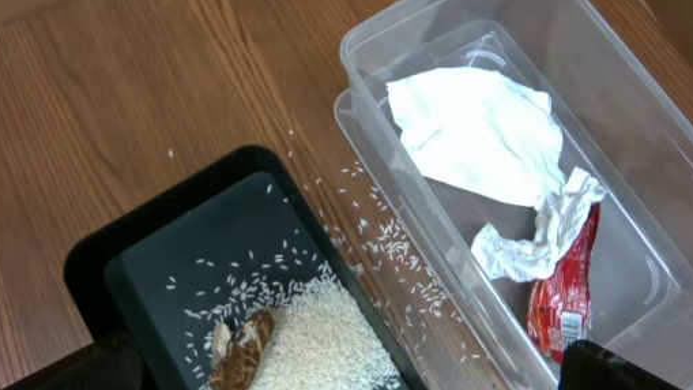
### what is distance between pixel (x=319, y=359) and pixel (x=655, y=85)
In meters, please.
0.340

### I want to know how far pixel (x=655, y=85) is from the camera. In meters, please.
0.335

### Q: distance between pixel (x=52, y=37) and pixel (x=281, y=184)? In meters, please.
0.275

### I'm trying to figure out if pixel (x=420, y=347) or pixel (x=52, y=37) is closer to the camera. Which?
pixel (x=420, y=347)

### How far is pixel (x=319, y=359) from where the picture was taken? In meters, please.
0.356

